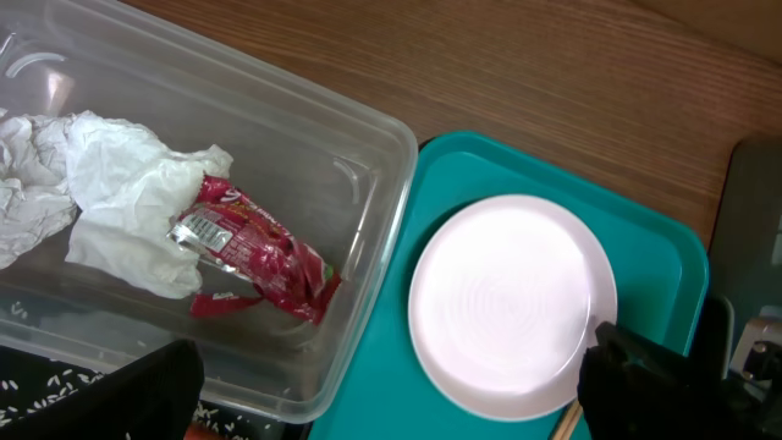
Estimate the vertical offset, in the gripper frame, from the end-effector axis to the large teal serving tray located at 389,405. Measure in inches. Tell me briefly. -> A correction of 8.3 in down.
Is the white bowl located at 515,286 leftwards compared to the claw? Answer yes or no. -> no
lateral offset of the red wrapper located at 224,226 from the gripper fingers? Measure in inches. Tell me briefly. -> Should be 4.2 in left.
What's the depth of the large teal serving tray located at 389,405 in this frame? Measure in inches. Tell me briefly. -> Roughly 13.0 in.
If we only count the gripper's forward direction, how far is the red wrapper located at 224,226 from the fingertips? Measure in inches. Tell me briefly. -> About 6.0 in along the axis.
